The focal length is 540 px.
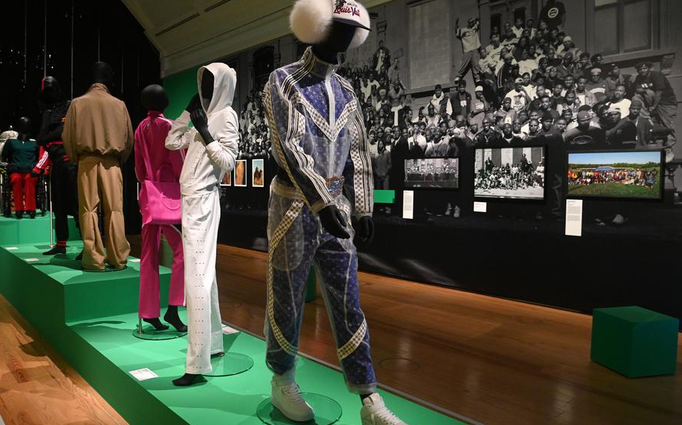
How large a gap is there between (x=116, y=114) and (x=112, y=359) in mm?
2628

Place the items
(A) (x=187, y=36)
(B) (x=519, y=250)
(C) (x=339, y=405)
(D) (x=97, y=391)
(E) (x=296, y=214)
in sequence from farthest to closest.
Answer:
(A) (x=187, y=36)
(B) (x=519, y=250)
(D) (x=97, y=391)
(C) (x=339, y=405)
(E) (x=296, y=214)

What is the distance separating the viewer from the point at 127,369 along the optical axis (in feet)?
10.7

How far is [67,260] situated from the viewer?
18.9 ft

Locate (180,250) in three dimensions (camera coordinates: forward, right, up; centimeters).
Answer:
(379, -114, -27)

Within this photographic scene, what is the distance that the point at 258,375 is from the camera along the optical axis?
3.17 meters

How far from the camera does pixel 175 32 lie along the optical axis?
40.4ft

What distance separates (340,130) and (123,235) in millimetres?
3725

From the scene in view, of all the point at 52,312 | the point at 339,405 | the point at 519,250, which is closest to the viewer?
the point at 339,405

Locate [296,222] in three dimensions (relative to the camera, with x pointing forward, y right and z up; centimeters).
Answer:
(230, -19, -4)

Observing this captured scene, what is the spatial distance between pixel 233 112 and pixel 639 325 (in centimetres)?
333

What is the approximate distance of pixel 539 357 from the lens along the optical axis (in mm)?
4449

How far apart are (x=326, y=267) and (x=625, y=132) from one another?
4522mm

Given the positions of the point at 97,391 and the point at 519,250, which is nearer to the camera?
the point at 97,391

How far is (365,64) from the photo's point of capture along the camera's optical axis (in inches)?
331

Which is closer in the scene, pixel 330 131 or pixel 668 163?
pixel 330 131

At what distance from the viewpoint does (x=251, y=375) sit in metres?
3.17

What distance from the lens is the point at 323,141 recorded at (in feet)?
7.62

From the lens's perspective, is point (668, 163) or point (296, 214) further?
point (668, 163)

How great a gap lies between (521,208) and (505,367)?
9.01 ft

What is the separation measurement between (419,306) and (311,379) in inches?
132

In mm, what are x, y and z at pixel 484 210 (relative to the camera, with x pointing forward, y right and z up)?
(6893, 1849, 20)

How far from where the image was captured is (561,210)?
609 centimetres
